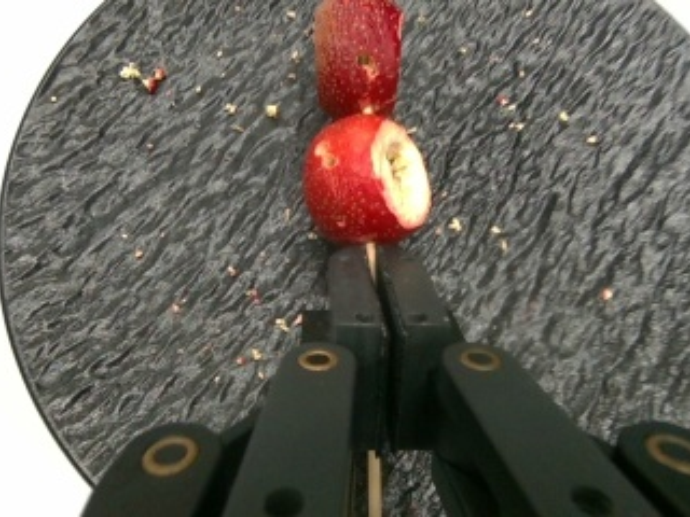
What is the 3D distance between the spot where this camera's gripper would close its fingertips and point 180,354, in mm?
49

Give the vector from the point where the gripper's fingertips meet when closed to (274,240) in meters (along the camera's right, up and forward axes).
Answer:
(-0.025, 0.013, 0.020)

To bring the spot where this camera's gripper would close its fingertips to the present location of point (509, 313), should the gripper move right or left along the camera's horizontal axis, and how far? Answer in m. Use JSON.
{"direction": "right", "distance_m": 0.041}

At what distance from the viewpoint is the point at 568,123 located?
14.9 centimetres

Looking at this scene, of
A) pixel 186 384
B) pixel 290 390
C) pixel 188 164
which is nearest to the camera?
pixel 290 390

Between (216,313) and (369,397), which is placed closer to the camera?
(369,397)

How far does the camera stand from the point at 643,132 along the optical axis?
0.145 meters

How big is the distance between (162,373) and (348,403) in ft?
0.225

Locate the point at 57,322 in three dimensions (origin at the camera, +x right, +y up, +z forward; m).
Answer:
(-0.071, -0.016, 0.112)

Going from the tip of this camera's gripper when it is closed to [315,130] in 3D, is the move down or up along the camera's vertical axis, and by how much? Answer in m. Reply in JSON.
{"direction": "up", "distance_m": 0.048}

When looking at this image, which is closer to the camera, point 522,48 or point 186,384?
point 186,384

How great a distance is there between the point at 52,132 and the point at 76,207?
0.94 inches

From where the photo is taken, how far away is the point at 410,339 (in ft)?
0.254

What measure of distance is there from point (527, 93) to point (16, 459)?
0.604ft

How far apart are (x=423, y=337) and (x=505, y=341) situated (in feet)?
0.192

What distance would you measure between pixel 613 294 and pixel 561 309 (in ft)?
0.048

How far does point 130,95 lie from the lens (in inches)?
5.44

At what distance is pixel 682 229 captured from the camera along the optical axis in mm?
134

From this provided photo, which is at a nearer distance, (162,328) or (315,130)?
(162,328)

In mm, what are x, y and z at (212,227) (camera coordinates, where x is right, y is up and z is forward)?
(-38, 9, 132)

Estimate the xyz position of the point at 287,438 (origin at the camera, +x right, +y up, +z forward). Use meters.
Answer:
(-0.007, -0.022, 0.056)

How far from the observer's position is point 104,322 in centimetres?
11.5

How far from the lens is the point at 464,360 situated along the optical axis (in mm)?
72

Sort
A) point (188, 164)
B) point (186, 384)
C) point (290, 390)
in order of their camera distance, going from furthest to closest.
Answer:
point (188, 164)
point (186, 384)
point (290, 390)

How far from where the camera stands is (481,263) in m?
0.135

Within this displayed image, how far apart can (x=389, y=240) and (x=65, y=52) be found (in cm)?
11.4

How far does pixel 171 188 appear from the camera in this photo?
133 mm
